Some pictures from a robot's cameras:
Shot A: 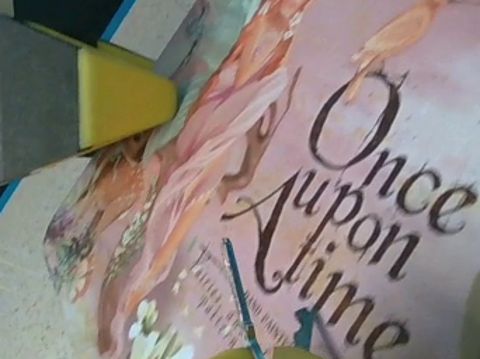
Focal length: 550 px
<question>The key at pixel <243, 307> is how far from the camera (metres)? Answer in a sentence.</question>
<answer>The z-distance from the camera to the key at pixel <243, 307> is 0.132 m.</answer>
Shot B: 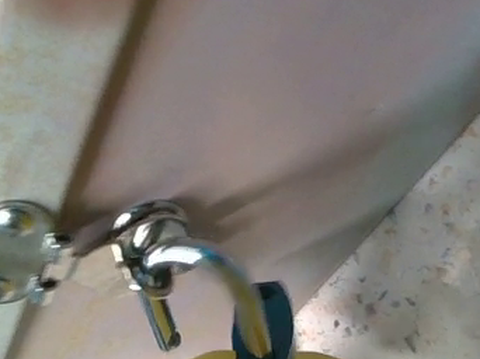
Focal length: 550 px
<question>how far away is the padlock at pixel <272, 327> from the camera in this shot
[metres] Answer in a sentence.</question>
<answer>The camera sees the padlock at pixel <272, 327> at a depth of 0.096 m.</answer>
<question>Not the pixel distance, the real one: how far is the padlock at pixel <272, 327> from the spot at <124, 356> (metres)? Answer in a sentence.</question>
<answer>From the padlock at pixel <272, 327> to the spot at <124, 356> it is 0.049 m.</answer>
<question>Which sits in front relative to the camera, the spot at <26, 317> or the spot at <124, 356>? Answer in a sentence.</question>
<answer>Between the spot at <124, 356> and the spot at <26, 317>, the nearer to the camera turns out to be the spot at <26, 317>.</answer>
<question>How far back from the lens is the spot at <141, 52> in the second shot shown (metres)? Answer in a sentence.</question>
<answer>The estimated depth of the spot at <141, 52> in the second shot shown from the camera is 0.066 m.</answer>
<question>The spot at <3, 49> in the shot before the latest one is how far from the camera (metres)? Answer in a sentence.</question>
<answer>In camera coordinates, the spot at <3, 49> in the shot before the latest one has a depth of 0.189 m.</answer>
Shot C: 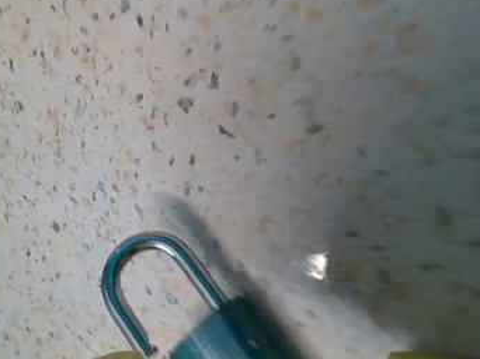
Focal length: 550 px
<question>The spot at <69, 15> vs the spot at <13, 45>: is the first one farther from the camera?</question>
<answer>nope</answer>
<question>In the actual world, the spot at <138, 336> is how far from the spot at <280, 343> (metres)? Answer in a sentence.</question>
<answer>distance from the spot at <138, 336> to the spot at <280, 343> is roughly 0.033 m</answer>
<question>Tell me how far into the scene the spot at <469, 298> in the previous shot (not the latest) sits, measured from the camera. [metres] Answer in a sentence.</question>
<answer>From where the picture was taken, the spot at <469, 298> in the previous shot (not the latest) is about 0.101 m away.</answer>
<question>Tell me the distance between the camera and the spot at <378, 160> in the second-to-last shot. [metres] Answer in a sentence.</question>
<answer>The estimated depth of the spot at <378, 160> in the second-to-last shot from the camera is 0.103 m.</answer>
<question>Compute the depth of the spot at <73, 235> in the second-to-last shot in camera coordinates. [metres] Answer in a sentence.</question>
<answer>From where the picture was taken, the spot at <73, 235> in the second-to-last shot is about 0.086 m away.</answer>
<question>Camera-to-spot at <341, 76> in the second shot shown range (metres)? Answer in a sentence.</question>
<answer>The camera is separated from the spot at <341, 76> in the second shot shown by 0.083 m.</answer>
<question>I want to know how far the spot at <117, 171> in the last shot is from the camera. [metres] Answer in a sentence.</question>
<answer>Seen from the camera, the spot at <117, 171> in the last shot lies at a depth of 0.136 m.</answer>
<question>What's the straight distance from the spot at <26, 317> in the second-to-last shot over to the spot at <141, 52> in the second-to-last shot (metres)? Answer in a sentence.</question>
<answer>Taking depth into account, the spot at <26, 317> in the second-to-last shot and the spot at <141, 52> in the second-to-last shot are 0.058 m apart.</answer>
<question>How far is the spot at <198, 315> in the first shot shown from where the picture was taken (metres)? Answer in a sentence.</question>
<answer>Relative to the camera, the spot at <198, 315> in the first shot shown sits at a depth of 0.142 m.</answer>
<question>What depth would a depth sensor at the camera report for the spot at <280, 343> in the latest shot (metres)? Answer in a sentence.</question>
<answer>The camera's distance to the spot at <280, 343> in the latest shot comes out to 0.112 m.</answer>
